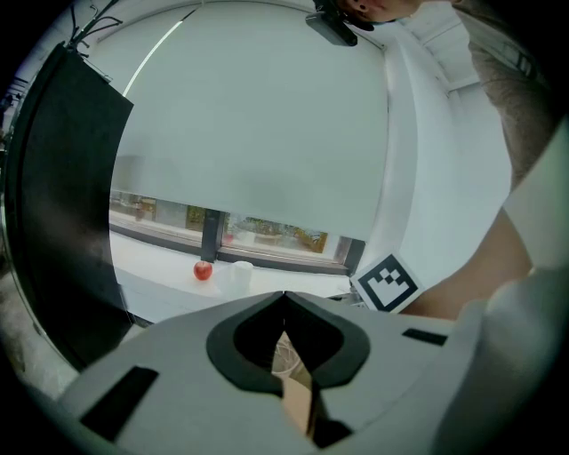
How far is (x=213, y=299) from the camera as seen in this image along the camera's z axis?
43.8 cm

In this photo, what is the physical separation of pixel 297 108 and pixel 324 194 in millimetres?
460

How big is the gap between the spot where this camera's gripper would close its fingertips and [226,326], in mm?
67

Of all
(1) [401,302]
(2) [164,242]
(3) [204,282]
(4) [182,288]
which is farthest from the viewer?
(2) [164,242]

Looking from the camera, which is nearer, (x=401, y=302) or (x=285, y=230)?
(x=401, y=302)

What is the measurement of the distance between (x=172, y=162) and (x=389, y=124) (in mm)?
1337

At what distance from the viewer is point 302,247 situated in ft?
3.133

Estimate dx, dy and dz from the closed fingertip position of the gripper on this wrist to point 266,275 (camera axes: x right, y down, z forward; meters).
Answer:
(-0.108, 0.204, 0.588)

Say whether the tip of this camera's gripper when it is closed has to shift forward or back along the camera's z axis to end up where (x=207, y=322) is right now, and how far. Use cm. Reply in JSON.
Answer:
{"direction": "back", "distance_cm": 5.5}

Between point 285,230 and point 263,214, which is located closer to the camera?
point 263,214

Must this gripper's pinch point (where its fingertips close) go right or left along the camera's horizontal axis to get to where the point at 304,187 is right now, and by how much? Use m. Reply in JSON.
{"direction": "right", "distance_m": 0.086}

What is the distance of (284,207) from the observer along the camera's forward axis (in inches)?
24.57

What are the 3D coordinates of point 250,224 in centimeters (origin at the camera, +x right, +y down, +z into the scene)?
(-22.3, -2.0, 84.8)

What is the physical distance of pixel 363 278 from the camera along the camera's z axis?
131mm

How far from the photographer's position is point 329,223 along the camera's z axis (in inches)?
26.98

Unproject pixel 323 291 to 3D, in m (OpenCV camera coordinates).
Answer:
(0.204, 0.340, 0.662)

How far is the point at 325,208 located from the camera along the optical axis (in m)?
0.666

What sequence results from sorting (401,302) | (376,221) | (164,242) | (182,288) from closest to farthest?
(401,302)
(182,288)
(164,242)
(376,221)

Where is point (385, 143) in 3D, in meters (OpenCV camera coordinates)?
(0.655, -0.549, 0.667)

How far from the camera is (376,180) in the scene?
0.699m

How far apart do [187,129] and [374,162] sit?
1026 millimetres

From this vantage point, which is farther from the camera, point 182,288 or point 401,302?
point 182,288

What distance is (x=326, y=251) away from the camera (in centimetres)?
100.1

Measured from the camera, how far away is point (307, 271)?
830 mm

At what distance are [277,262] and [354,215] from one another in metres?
0.522

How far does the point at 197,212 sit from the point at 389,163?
4.232ft

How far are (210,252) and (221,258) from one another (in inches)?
3.18
